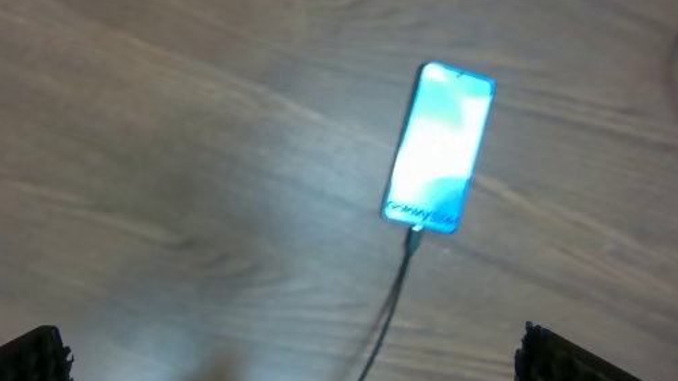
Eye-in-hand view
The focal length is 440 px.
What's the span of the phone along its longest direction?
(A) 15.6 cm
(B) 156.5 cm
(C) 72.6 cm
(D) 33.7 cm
A

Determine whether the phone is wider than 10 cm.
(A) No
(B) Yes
A

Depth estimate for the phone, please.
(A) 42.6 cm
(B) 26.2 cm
A

